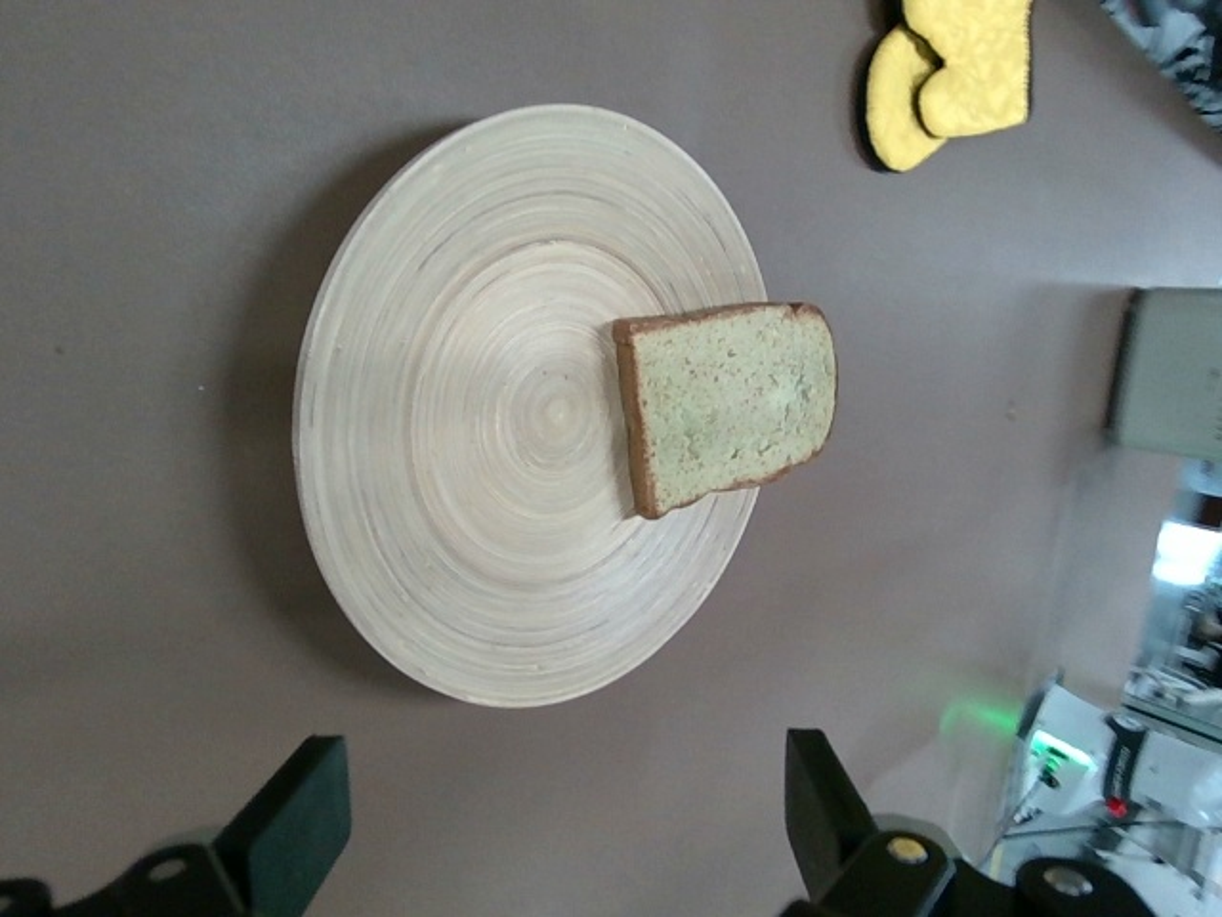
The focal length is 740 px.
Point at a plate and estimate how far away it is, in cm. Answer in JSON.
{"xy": [485, 553], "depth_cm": 37.9}
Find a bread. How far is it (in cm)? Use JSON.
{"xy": [728, 390], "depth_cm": 43.3}
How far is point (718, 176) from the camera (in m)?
0.462
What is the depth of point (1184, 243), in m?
1.246
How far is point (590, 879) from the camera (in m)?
0.509
